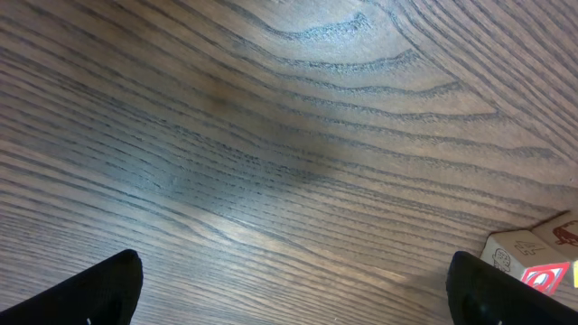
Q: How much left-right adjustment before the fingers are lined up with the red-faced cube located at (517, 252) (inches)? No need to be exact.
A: Roughly 6 in to the right.
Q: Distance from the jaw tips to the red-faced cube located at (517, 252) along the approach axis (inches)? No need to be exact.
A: About 3 in, forward only.
